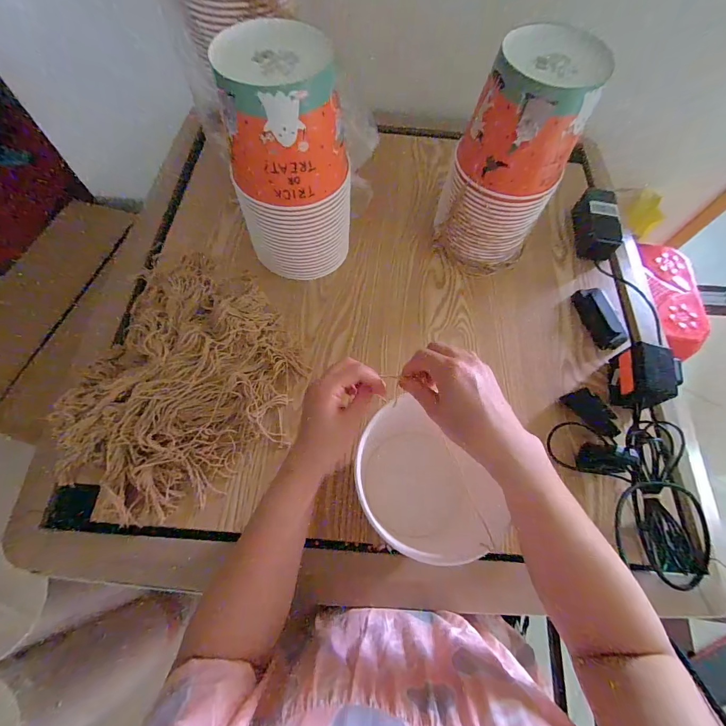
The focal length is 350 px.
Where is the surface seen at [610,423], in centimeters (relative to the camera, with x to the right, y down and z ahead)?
(34.6, 8.4, 48.7)

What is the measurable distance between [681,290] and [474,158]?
0.72 metres

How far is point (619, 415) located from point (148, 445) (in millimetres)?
629

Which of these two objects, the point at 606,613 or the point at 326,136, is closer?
the point at 606,613

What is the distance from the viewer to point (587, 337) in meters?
0.57

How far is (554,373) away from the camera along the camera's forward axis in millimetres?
543

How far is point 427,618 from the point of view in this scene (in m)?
0.40

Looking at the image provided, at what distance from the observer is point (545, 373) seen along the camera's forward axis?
54.2cm

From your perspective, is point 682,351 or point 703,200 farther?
point 703,200

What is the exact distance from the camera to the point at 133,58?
80.1 centimetres

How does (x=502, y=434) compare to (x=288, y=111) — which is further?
(x=288, y=111)

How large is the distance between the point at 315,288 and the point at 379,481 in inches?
12.73

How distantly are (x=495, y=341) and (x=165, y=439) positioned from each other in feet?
1.62

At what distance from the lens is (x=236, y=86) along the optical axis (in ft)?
1.15

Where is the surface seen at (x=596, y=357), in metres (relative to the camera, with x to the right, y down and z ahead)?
(0.371, -0.009, 0.555)

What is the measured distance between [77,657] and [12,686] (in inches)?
3.17

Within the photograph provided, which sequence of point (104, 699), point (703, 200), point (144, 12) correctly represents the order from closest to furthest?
point (104, 699) → point (144, 12) → point (703, 200)

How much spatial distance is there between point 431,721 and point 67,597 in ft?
2.11

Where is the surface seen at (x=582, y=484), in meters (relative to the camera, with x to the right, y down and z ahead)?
(0.301, 0.168, 0.480)

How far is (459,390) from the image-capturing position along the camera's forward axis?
29.2 centimetres

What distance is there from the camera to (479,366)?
0.990 feet

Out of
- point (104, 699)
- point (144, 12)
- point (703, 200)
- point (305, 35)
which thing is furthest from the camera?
point (703, 200)

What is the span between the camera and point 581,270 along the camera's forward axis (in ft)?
2.06
